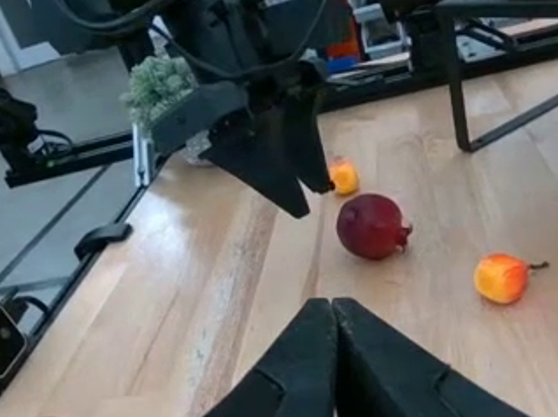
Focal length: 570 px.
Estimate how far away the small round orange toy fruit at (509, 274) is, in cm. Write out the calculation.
Real size ≈ 2.8 cm
Opposite edges: (503, 304), (513, 258)
Size in the image = √((513 - 503)² + (304 - 258)²) = 47 px
Depth = focal length × real size / size in the image = 570 × 2.8 / 47 = 34.0 cm
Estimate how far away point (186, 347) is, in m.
0.398
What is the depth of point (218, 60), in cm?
35.3
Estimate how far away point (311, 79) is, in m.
0.411
